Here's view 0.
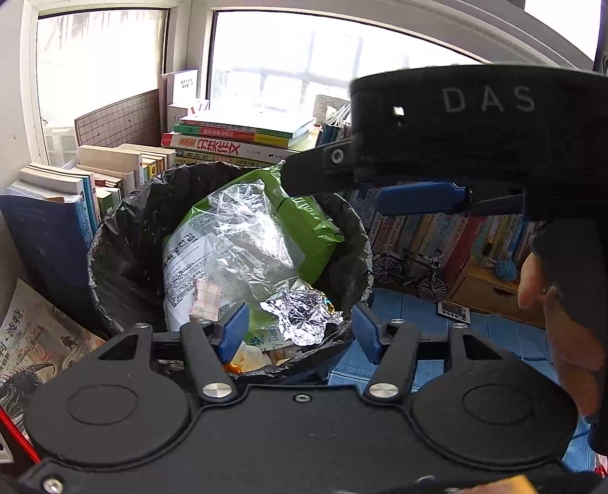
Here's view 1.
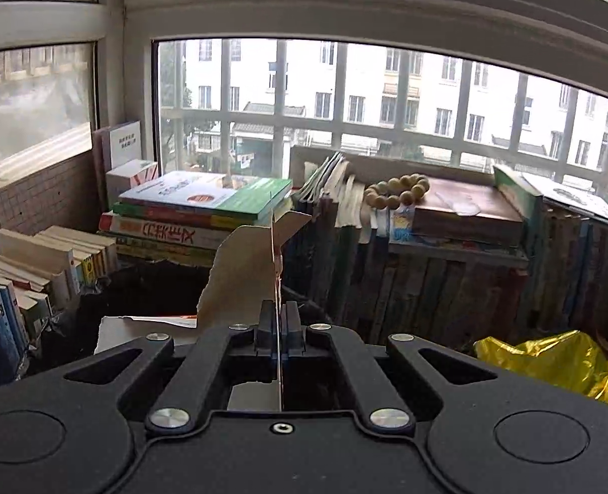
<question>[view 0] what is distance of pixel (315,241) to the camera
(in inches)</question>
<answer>Depth: 12.4 inches.</answer>
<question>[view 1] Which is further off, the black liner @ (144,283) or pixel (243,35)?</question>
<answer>That's pixel (243,35).</answer>
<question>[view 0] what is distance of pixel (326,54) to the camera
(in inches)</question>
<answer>Pixel (326,54) sits about 23.7 inches away.</answer>
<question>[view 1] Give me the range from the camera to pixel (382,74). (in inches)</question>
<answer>Estimated at 25.2 inches.</answer>
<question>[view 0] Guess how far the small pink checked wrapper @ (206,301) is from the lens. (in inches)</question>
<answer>Somewhere near 9.6 inches.</answer>
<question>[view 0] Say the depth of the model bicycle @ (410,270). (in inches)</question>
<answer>Roughly 21.6 inches from the viewpoint.</answer>
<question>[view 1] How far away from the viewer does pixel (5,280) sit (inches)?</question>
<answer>Maybe 11.0 inches.</answer>
